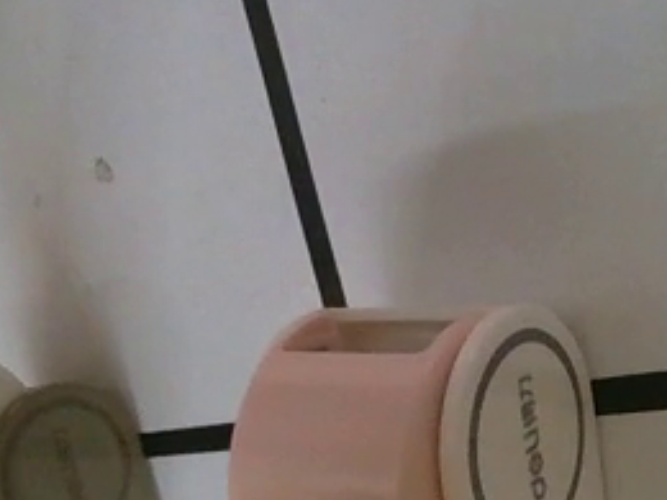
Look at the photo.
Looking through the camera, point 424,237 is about 11.6 centimetres away.
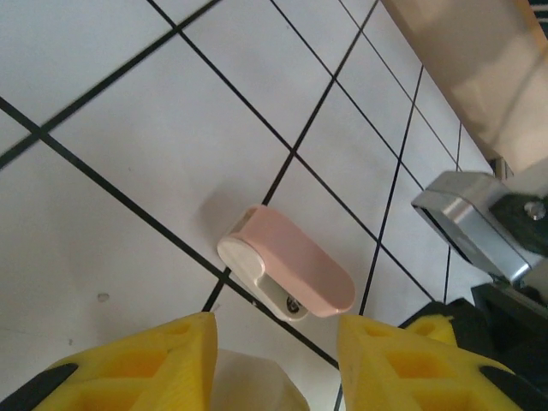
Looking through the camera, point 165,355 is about 6.9 centimetres away.
